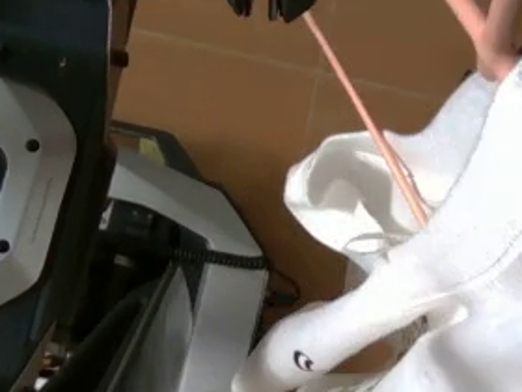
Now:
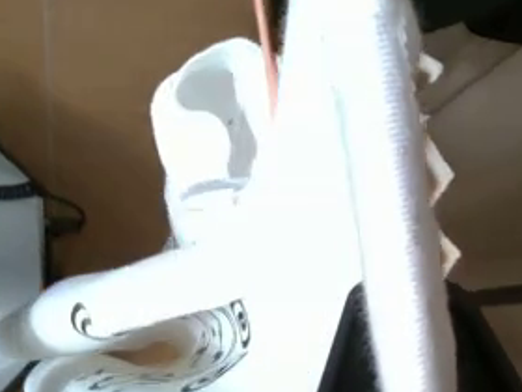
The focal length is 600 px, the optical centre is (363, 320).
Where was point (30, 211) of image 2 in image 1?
[257, 282]
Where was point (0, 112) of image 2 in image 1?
[254, 192]
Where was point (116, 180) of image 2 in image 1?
[333, 265]
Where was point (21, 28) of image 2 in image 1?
[288, 126]
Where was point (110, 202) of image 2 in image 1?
[323, 284]
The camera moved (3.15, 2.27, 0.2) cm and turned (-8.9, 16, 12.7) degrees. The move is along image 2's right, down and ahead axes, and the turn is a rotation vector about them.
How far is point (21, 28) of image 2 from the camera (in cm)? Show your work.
Same point in image 1: (288, 126)
Lens distortion: too large to triangulate
Depth ~ 104.3 cm
